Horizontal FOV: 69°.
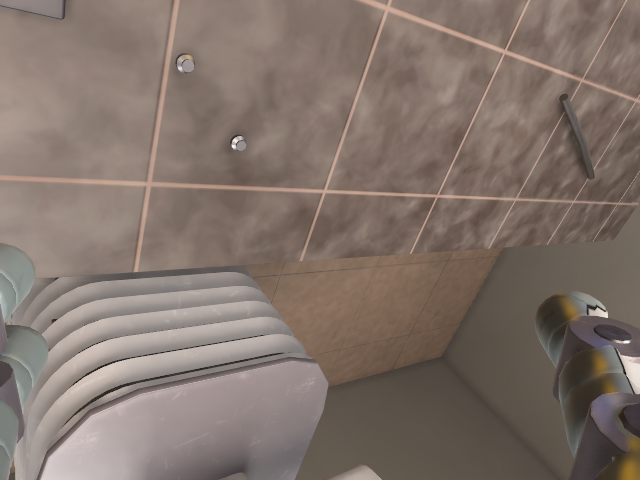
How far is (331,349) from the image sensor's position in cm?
204.4

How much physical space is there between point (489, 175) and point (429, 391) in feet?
6.774

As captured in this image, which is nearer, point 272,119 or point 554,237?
point 272,119

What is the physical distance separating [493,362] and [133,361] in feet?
7.578

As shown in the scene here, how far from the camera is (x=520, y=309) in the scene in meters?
2.294

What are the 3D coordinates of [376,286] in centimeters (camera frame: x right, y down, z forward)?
(23.7, 19.5, 195.7)

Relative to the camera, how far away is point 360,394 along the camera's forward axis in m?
2.234

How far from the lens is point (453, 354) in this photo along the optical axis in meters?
2.627

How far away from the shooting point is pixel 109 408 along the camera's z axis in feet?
1.319

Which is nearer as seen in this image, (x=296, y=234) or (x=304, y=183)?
(x=304, y=183)

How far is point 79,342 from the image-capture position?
1.552 ft

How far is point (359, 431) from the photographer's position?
6.687 feet

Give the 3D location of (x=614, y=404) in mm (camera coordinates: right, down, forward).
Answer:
(51, 29, 81)

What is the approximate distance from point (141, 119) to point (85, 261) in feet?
0.383

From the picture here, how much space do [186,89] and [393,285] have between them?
1778mm

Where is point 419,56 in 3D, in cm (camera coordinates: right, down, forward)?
(8.6, -15.9, 40.6)

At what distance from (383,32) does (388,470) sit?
1.908 meters

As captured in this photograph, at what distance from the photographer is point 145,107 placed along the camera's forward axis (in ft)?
1.014

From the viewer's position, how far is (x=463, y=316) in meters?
2.558

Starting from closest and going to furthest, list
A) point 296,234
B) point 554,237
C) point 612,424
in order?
point 612,424 < point 296,234 < point 554,237

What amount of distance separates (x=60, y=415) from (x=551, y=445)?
7.691 feet

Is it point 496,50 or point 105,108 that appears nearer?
point 105,108

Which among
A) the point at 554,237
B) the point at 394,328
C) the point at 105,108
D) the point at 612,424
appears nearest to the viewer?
the point at 612,424
